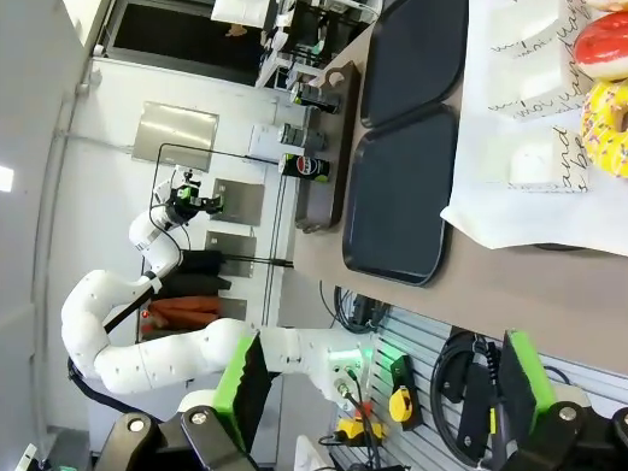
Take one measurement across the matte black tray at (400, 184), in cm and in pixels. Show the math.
True size: about 26.1 cm
Edge pixels: (390, 279), (407, 116)
Size in pixels = sqrt((407 - 390)^2 + (279 - 116)^2) = 164 px
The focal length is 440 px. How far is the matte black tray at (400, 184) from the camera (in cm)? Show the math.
Depth = focal length * true size / size in pixels = 440 * 26.1 / 164 = 70.0 cm
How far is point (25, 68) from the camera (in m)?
2.38
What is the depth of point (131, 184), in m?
3.89
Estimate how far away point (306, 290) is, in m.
3.80
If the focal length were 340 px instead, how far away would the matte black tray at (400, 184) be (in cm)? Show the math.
Depth = focal length * true size / size in pixels = 340 * 26.1 / 164 = 54.1 cm
